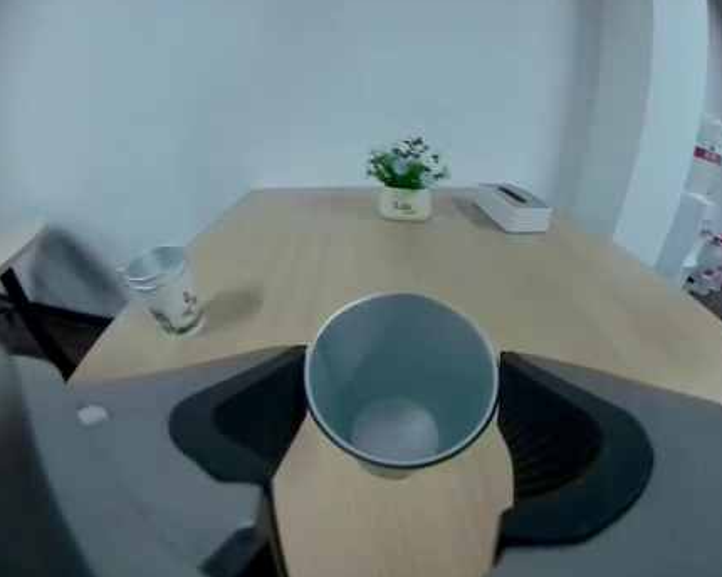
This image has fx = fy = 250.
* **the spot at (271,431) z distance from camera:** 8.0cm
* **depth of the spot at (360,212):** 61.6cm
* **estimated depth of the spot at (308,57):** 53.2cm
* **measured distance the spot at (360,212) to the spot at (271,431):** 58.6cm
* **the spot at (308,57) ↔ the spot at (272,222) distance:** 48.8cm
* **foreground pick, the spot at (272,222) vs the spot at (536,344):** the spot at (536,344)
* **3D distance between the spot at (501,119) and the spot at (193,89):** 100.1cm
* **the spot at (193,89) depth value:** 56.9cm
